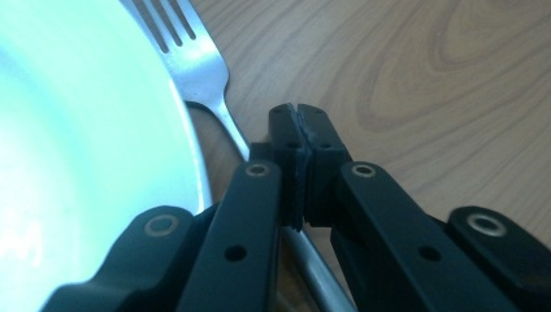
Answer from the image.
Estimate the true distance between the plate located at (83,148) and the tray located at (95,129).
0.7 centimetres

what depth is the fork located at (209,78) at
10.6 centimetres

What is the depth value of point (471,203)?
12.1 centimetres

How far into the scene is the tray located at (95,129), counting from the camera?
7.7 centimetres

